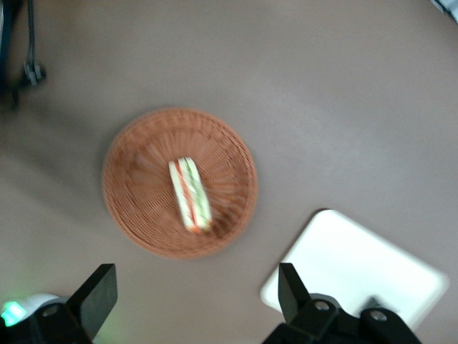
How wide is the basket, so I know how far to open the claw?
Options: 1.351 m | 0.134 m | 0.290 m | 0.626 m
0.290 m
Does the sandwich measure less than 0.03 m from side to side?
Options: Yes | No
No
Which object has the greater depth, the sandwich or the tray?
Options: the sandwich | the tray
the tray
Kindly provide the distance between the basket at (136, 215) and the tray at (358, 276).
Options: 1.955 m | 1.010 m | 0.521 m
0.521 m
